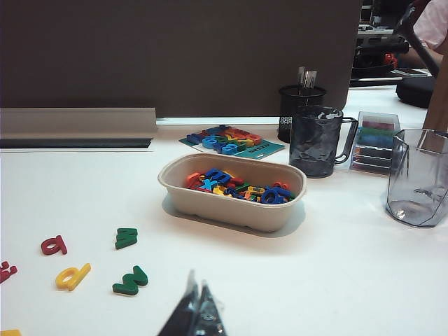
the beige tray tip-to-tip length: 17 centimeters
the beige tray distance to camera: 36 centimeters
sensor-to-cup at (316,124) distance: 46 centimeters
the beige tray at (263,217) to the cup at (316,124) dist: 18 centimeters
